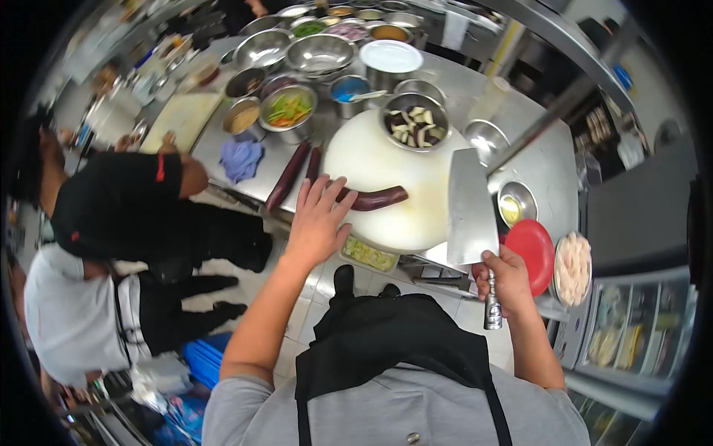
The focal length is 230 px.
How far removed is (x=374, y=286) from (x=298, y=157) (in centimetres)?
91.5

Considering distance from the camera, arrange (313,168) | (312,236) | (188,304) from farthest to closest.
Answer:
(188,304) → (313,168) → (312,236)

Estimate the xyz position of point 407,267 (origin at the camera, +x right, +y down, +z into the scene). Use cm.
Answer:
(28.0, 19.6, 125.2)

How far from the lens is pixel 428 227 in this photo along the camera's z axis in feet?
1.460

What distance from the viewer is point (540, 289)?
1.220 ft

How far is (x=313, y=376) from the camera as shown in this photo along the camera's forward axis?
0.747 feet

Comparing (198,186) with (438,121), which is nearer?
(198,186)

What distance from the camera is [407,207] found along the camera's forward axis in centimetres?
46.3

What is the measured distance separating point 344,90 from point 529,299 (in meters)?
0.677

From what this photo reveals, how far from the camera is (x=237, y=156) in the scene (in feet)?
1.821

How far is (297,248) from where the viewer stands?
347 millimetres

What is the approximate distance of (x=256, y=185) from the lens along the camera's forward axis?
589mm

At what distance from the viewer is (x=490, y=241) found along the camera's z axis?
1.083ft

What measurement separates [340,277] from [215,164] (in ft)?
3.026

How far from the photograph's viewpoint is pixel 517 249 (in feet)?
1.234

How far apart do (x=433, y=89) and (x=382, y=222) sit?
45.4 cm

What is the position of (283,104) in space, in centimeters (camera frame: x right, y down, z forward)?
(-20.3, -35.1, 53.6)

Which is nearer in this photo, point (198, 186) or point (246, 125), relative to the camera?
point (198, 186)

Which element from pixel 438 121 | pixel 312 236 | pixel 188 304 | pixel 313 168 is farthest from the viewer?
pixel 188 304

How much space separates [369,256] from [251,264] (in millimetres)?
704

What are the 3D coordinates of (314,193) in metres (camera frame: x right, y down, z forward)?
(-0.072, -0.064, 0.376)

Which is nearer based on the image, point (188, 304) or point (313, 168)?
point (313, 168)

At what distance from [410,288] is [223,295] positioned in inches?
48.12
